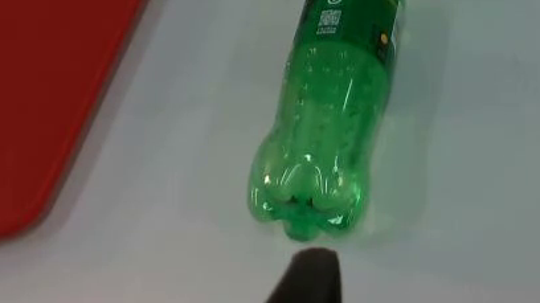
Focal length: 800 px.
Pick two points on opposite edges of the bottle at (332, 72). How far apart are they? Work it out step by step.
Physical size ≈ 5.9 cm
Edges: (288, 63), (389, 84)
Size in pixels = sqrt((389 - 288)^2 + (84 - 63)^2) = 103 px
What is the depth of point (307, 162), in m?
0.413
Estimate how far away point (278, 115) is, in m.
0.446
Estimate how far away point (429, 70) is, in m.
0.514
